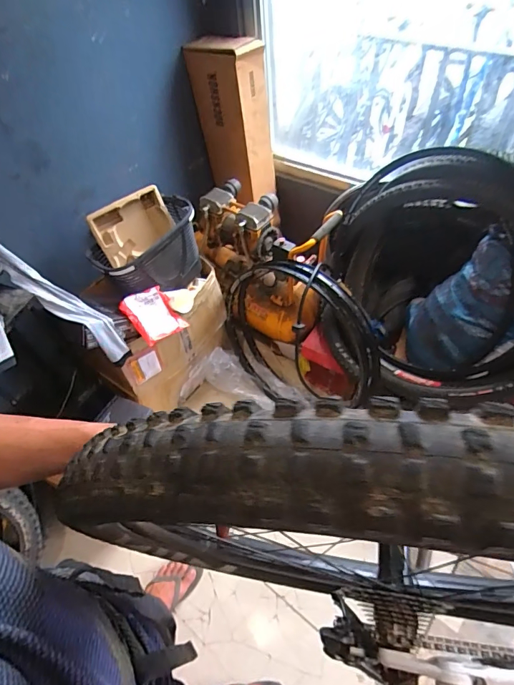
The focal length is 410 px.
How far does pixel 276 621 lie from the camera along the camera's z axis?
45.85 inches

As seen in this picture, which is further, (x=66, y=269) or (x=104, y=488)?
(x=66, y=269)

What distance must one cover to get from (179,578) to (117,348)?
713 millimetres

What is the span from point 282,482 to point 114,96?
1.474 m

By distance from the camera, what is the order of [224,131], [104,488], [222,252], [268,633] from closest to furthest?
[104,488], [268,633], [224,131], [222,252]

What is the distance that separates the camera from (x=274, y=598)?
1.220 meters

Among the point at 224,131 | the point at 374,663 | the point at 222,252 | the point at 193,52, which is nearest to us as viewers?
the point at 374,663

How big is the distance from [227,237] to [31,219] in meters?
0.618

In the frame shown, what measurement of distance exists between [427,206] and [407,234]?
0.372ft

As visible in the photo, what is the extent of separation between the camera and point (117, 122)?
1340 mm

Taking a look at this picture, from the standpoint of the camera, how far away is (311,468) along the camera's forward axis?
17.9 cm

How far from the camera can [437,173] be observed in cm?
110.5

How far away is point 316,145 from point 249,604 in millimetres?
2050

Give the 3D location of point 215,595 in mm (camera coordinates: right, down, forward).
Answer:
(-122, 752, 1215)

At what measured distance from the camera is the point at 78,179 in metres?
1.202

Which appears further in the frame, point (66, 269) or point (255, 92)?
point (255, 92)

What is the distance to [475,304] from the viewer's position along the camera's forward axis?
1161 mm

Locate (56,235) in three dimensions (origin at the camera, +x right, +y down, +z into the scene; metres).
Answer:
(-0.585, -0.313, 1.199)

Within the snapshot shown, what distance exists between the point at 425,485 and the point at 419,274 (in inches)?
54.94

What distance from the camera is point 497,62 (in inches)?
70.05

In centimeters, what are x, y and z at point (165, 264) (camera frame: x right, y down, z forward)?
(-26.7, -22.8, 119.2)

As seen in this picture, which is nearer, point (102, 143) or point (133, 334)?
point (133, 334)

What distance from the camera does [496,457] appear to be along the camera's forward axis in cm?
16.2
